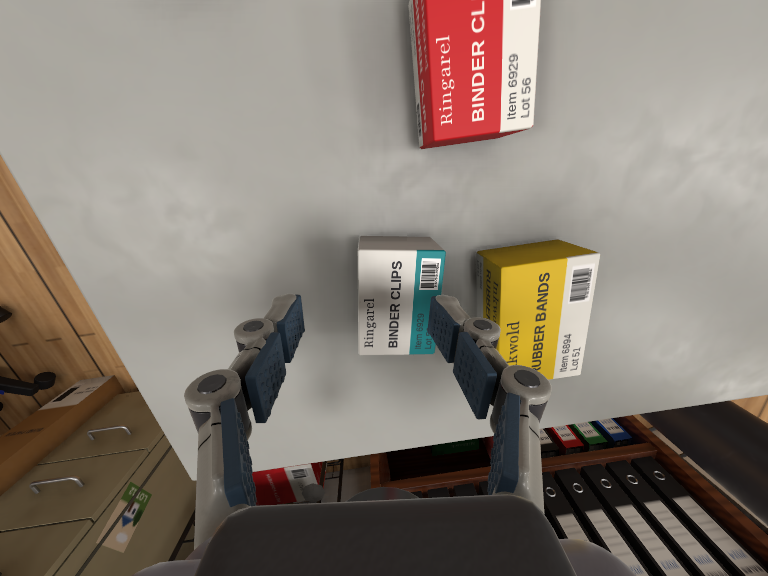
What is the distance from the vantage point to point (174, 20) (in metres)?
0.144

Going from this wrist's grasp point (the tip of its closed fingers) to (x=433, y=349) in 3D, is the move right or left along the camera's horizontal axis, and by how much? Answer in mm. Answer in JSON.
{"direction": "right", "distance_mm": 39}

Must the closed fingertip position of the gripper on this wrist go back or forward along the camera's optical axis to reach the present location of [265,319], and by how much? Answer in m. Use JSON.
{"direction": "back", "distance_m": 0.019}

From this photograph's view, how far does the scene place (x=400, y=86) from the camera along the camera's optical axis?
160 millimetres

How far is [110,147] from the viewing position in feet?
0.534

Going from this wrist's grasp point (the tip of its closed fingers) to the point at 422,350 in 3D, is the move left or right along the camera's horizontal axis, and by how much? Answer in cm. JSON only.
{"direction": "right", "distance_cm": 3.1}

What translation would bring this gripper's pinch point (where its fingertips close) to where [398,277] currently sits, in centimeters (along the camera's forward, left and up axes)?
(2.2, -1.5, 2.5)

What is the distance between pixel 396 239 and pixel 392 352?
0.240ft

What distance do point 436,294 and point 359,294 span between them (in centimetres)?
4.6

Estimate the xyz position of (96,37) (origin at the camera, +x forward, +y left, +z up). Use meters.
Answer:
(0.144, 0.149, 0.130)

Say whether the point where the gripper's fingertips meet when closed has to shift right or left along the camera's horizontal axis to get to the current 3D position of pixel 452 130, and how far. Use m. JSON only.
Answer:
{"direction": "right", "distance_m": 0.040}

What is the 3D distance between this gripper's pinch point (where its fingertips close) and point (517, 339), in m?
0.104

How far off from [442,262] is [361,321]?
6.0cm

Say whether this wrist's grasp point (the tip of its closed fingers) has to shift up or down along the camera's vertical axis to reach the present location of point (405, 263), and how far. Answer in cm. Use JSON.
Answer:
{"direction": "up", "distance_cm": 3.3}

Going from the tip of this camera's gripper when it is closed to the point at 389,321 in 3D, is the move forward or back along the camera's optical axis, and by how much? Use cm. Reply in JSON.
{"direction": "forward", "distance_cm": 3.2}

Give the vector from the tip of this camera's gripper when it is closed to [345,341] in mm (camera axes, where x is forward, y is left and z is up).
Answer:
(82, 24, -24)

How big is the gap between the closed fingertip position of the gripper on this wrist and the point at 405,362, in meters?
0.105

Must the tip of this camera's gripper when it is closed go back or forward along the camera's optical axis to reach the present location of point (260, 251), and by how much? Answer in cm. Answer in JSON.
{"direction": "forward", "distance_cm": 5.2}

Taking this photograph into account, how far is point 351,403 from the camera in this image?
0.244 metres

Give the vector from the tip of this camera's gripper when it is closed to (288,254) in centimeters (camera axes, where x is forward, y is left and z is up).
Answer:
(5.4, 5.9, 4.2)
